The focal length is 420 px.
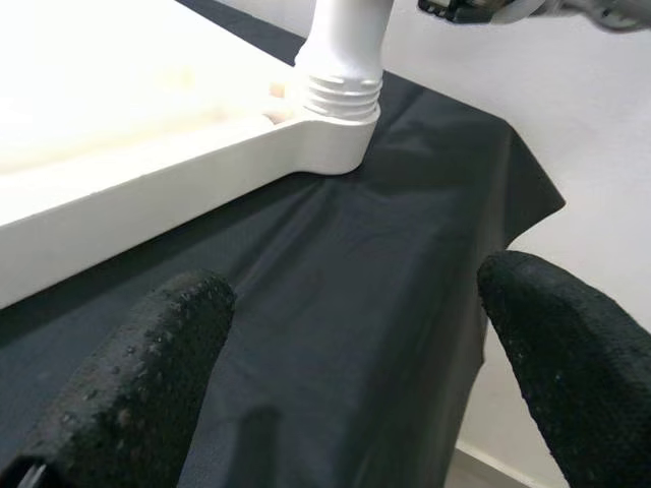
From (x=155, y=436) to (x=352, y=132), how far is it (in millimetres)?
237

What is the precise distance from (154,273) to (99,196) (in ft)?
0.151

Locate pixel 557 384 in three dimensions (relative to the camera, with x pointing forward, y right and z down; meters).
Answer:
(0.073, 0.041, 0.025)

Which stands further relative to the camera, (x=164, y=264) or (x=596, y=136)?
(x=596, y=136)

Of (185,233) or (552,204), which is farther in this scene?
(552,204)

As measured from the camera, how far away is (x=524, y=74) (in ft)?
1.413

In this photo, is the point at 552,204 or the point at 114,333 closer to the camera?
the point at 114,333

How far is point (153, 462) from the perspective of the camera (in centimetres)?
6.4

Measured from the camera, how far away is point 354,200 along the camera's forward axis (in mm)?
281

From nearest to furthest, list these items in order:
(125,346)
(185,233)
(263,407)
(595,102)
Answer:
(125,346) < (263,407) < (185,233) < (595,102)

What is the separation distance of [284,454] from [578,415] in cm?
11.7

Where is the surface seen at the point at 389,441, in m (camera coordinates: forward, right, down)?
(0.181, 0.027, 0.087)

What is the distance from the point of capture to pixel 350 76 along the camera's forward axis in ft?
0.855

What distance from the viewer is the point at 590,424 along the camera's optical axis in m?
0.066

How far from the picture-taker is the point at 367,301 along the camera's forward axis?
0.722 ft

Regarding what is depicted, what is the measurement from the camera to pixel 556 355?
0.244 ft

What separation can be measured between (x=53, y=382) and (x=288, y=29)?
0.501 m

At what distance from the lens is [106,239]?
184mm

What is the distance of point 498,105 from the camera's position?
461 millimetres

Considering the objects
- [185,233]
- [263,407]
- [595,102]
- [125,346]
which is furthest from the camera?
[595,102]

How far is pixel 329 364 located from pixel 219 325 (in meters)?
0.106

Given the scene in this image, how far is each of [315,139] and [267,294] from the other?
0.108 m

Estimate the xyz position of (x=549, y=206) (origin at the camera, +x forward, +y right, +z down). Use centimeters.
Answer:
(47.2, 25.6, -4.4)
